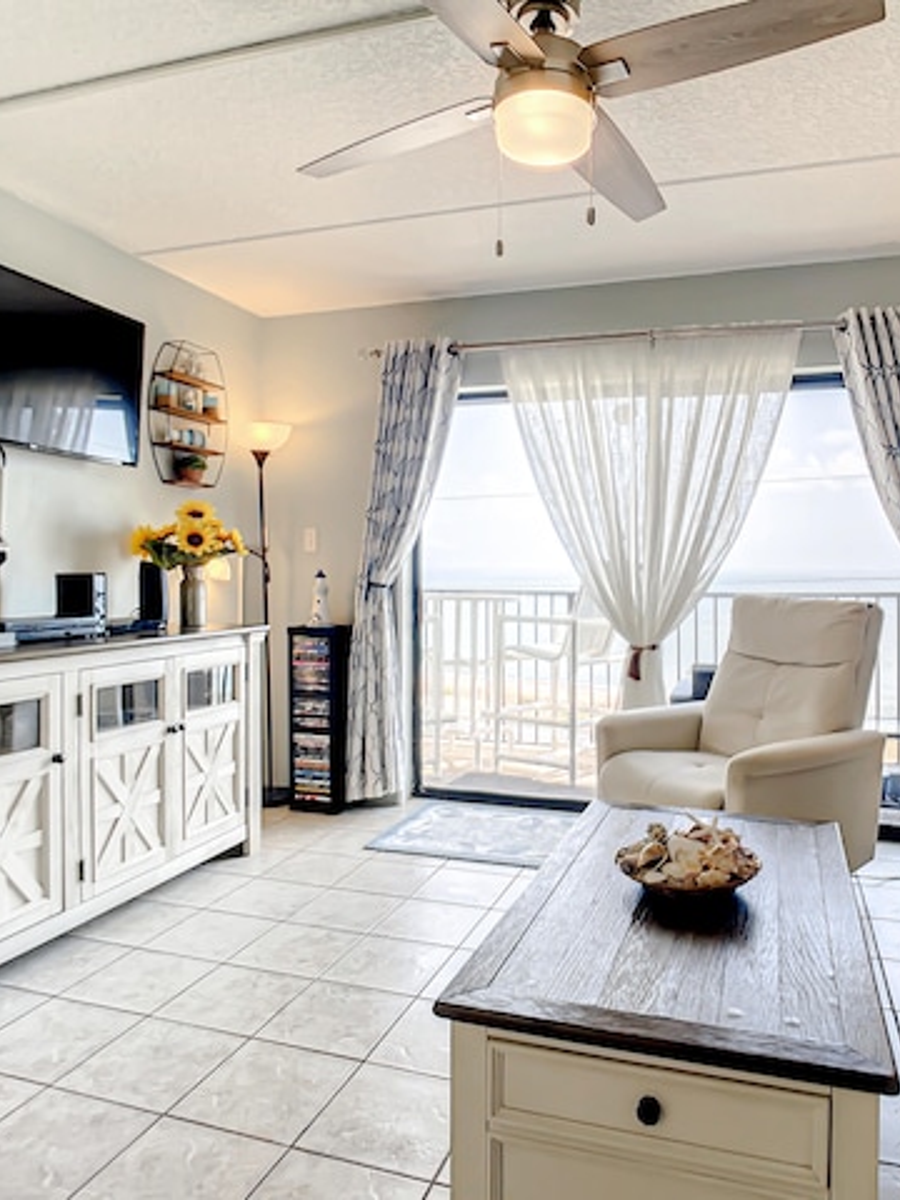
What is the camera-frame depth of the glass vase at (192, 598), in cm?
332.2
